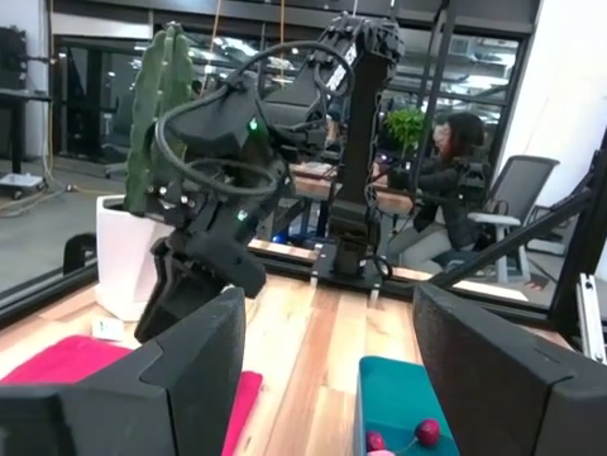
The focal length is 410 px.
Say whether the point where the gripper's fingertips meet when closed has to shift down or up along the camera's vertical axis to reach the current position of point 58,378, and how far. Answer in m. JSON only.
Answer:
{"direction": "down", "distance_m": 0.124}

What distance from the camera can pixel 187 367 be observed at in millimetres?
64

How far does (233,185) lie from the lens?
1.161 feet

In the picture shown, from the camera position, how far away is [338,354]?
1.729 ft

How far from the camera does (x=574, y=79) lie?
146.35 inches

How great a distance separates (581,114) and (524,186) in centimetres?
163.1

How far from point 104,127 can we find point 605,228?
5324 mm

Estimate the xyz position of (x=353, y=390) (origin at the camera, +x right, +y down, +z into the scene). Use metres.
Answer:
(0.055, 0.181, 0.455)

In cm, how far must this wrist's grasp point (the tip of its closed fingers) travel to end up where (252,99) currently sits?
27.8

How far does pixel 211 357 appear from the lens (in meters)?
0.075

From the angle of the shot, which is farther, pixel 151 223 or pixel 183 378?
pixel 151 223

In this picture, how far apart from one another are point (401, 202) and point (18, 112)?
12.066ft

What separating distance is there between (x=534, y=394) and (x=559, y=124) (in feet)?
14.932

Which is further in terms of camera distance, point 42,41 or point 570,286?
point 42,41

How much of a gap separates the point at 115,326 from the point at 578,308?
69.0 cm

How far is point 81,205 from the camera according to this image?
3788 mm

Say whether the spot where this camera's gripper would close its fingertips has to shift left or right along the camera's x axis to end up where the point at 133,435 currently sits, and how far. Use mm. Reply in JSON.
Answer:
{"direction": "left", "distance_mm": 27}

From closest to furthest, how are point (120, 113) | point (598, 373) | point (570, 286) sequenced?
1. point (598, 373)
2. point (570, 286)
3. point (120, 113)

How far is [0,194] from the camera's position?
3.510 meters

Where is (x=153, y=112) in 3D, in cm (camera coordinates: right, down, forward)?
(-18.3, -14.1, 49.4)

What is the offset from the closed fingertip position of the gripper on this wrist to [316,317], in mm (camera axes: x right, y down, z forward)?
(13, 115, 510)

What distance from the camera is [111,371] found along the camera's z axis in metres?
0.062

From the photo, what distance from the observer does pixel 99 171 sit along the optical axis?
482.2 cm

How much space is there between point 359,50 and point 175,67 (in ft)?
0.765

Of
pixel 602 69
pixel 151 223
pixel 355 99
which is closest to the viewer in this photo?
pixel 151 223

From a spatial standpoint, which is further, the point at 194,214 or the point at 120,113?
the point at 120,113

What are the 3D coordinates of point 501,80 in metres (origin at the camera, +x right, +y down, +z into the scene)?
(2.048, -1.528, 4.305)
